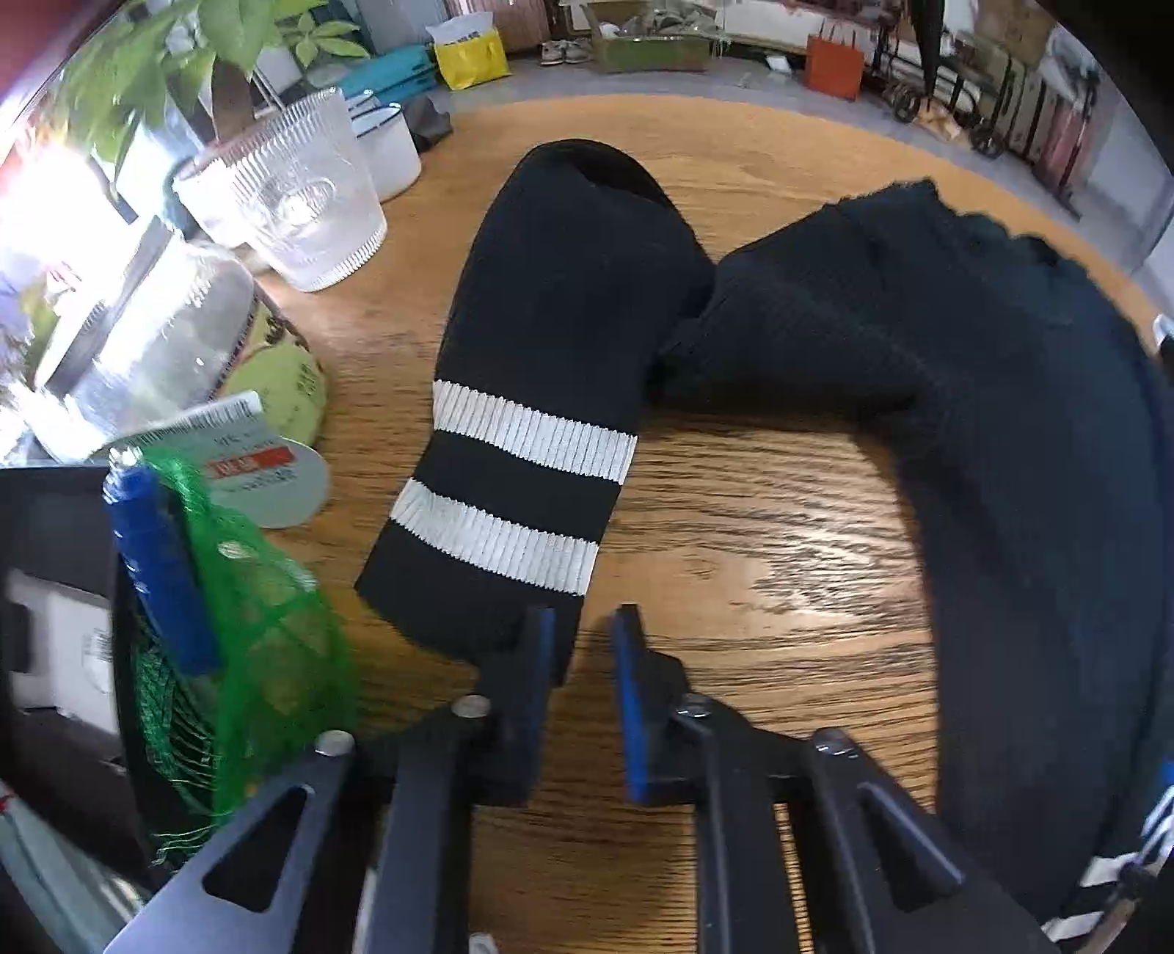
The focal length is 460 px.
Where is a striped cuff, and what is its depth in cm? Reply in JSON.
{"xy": [507, 505], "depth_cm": 14.1}
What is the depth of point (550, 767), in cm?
12.4
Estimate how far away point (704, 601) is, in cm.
13.5
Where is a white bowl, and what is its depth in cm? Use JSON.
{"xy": [388, 147], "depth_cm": 20.6}
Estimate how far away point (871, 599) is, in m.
0.126
